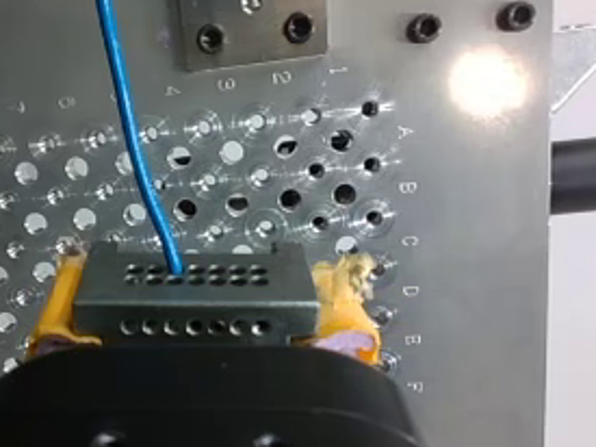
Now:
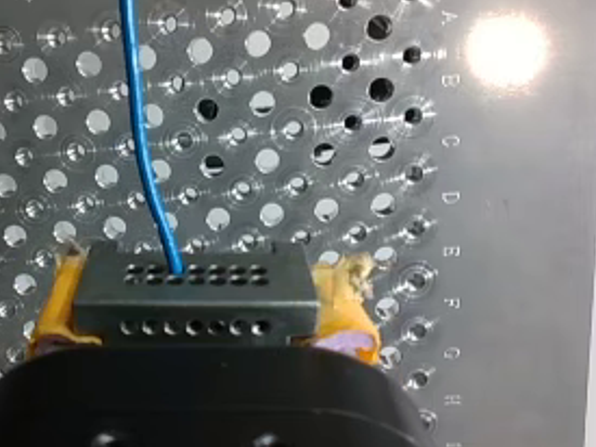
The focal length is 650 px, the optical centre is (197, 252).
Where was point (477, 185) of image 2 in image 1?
[434, 277]
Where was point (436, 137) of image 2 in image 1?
[395, 234]
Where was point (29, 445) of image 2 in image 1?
on the gripper
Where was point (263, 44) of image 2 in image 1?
[236, 150]
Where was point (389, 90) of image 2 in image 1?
[351, 191]
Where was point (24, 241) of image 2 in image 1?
[14, 327]
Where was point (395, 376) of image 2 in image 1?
hidden
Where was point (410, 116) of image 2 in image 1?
[371, 214]
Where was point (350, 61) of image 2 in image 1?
[315, 165]
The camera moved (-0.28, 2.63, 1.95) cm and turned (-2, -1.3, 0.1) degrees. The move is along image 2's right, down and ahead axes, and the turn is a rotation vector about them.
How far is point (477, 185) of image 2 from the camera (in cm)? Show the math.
Match in image 1: (434, 277)
Lens distortion: small
Corrected for the turn = (434, 277) rotated by (2, 1.3, -0.1) degrees = (451, 254)
Parallax in y = 254 - 185 = 69 px
Pixels from centre = 254 - 252 = 2 px
Depth = (focal length * move down - pixels from centre * move ahead) / parallax = (650 * 2.63 - 2 * 1.95) / 69 = (1709.5 - 3.9) / 69 = 1705.6 / 69 = 24.7 cm
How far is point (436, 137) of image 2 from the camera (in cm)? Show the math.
Match in image 1: (395, 234)
Lens distortion: small
Corrected for the turn = (395, 234) rotated by (2, 1.3, -0.1) degrees = (412, 211)
Parallax in y = 211 - 137 = 74 px
Pixels from centre = 211 - 252 = -41 px
Depth = (focal length * move down - pixels from centre * move ahead) / parallax = (650 * 2.63 - (-41) * 1.95) / 74 = (1709.5 - (-79.95)) / 74 = 1789.45 / 74 = 24.2 cm
